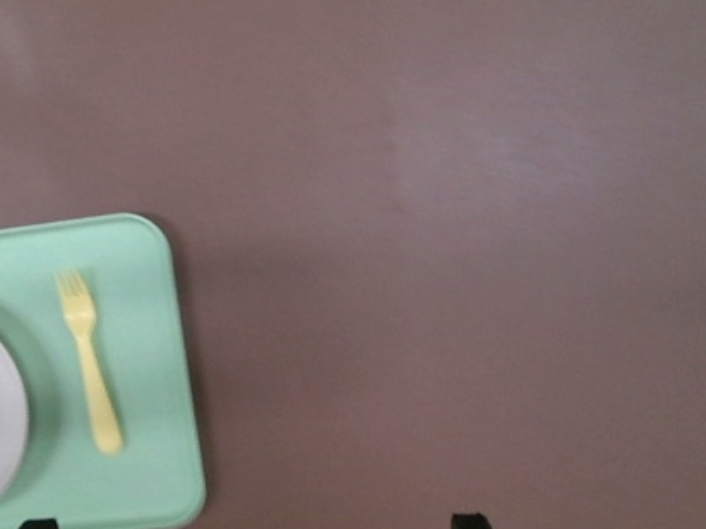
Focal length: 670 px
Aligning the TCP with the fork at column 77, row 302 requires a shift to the left.
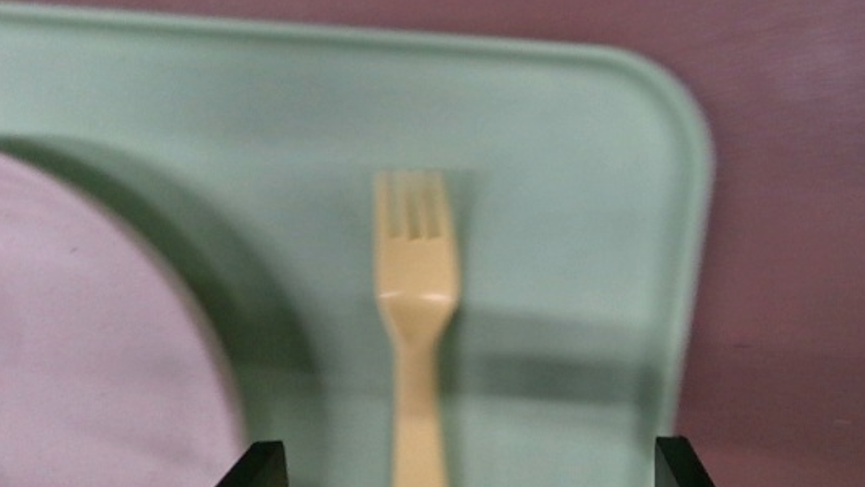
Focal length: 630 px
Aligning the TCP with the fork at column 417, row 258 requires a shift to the left.
